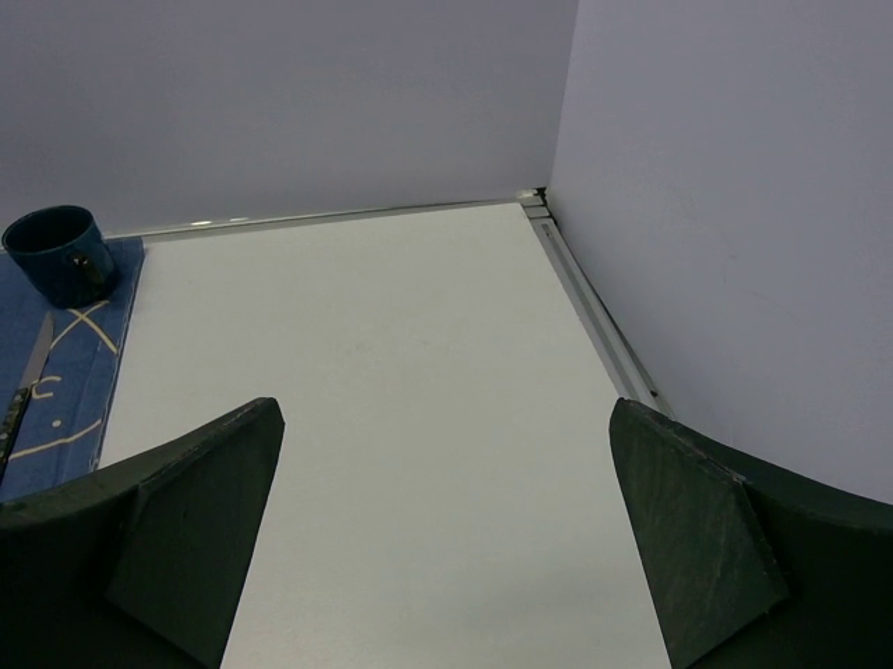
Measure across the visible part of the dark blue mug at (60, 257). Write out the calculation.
Actual size ≈ 11.4 cm
Edge pixels: (39, 211), (82, 306)
Size in the image = √((82 - 39)² + (306 - 211)²) = 104 px
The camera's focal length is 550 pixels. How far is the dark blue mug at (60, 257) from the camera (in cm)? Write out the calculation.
Distance = focal length × actual size / size in the image = 550 × 11.4 / 104 = 60.3 cm
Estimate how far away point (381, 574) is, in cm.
41.5
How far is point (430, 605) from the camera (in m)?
0.40
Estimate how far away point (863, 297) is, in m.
0.33
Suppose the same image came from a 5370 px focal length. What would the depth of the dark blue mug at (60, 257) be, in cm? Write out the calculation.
Distance = focal length × actual size / size in the image = 5370 × 11.4 / 104 = 588.6 cm
